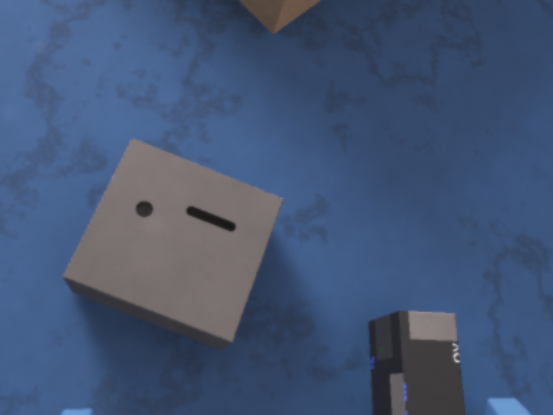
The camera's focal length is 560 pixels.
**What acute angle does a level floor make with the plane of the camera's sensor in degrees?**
23°.

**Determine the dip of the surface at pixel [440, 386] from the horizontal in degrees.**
0°.

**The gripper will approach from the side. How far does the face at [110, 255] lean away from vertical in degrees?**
90°.

